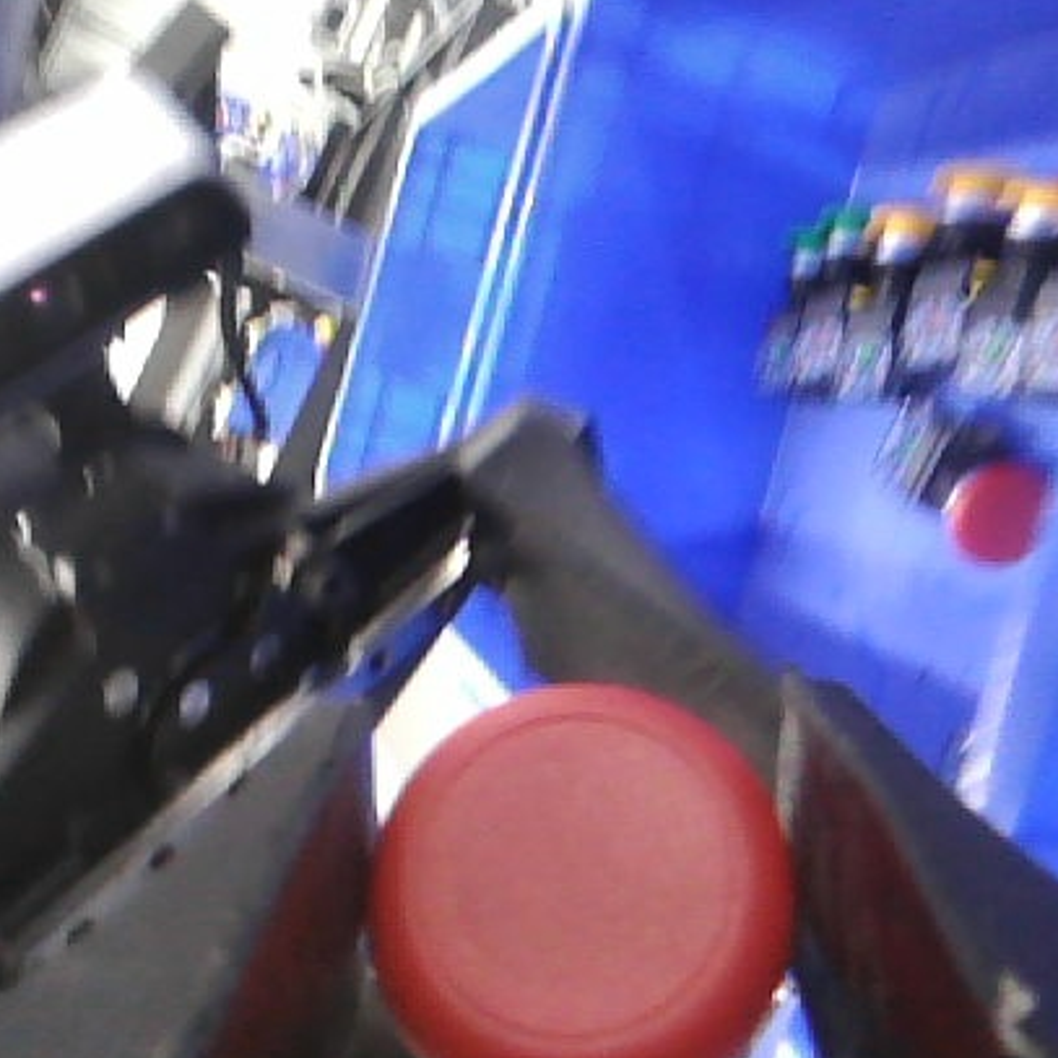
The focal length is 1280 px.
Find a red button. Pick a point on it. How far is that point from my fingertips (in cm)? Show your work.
Where the fingertips would meet: pixel (587, 789), depth ≈ 11.7 cm
Red button: pixel (580, 890), depth ≈ 10.1 cm
Ahead = object depth − fingertip depth = 10.1 − 11.7 = -1.6 cm
Right of the fingertips ≈ -0.1 cm
Down from the fingertips ≈ 0.4 cm
Distance = √(ahead² + right² + down²) = √((-1.6)² + (-0.1)² + 0.4²) = 1.7 cm
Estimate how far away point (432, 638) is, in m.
0.23
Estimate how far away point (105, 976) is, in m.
0.07
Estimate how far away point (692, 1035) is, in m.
0.10
